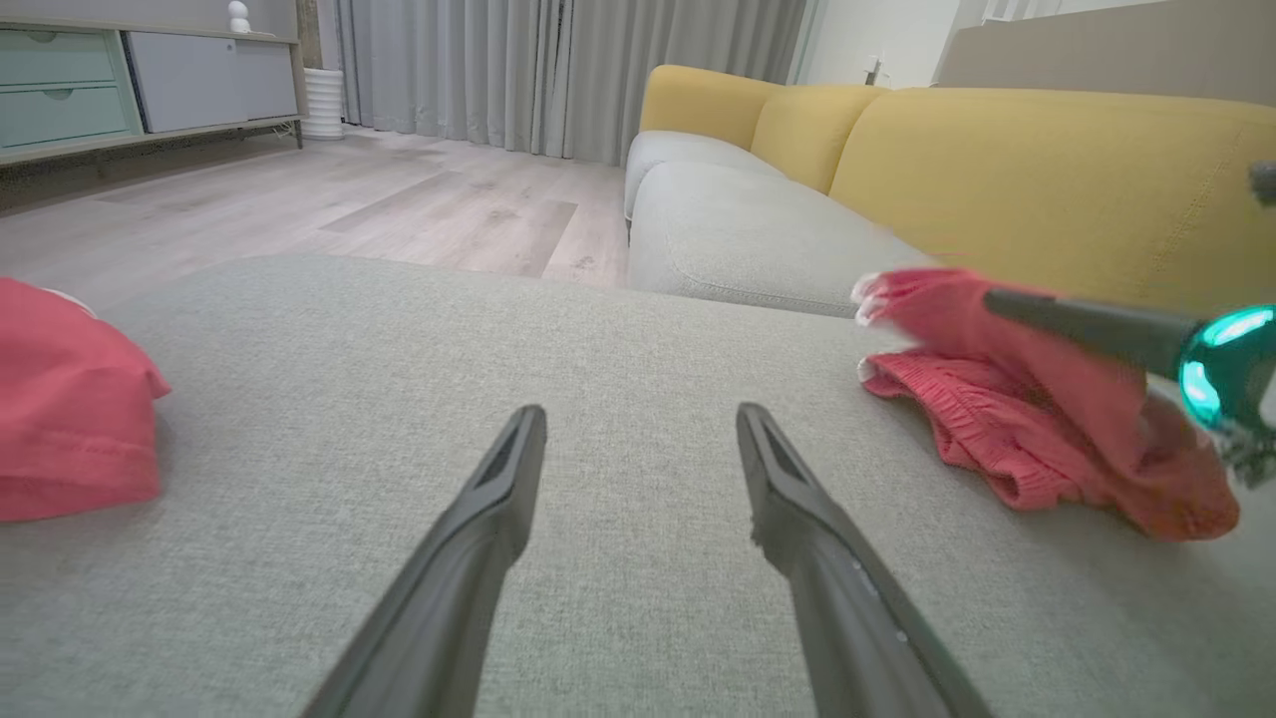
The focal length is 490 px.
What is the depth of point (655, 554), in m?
0.195
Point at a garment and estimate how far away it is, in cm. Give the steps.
Position in the image: (1052, 422)
Edge pixels: (996, 492), (1079, 347)
Size in the image = √((1079 - 996)² + (492 - 347)²) = 167 px
Actual size ≈ 8.2 cm
Depth = focal length × actual size / size in the image = 490 × 8.2 / 167 = 24.1 cm
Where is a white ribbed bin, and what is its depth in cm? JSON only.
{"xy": [325, 91], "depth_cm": 255.7}
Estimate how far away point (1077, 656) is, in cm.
18.5
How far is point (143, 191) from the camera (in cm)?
154.5
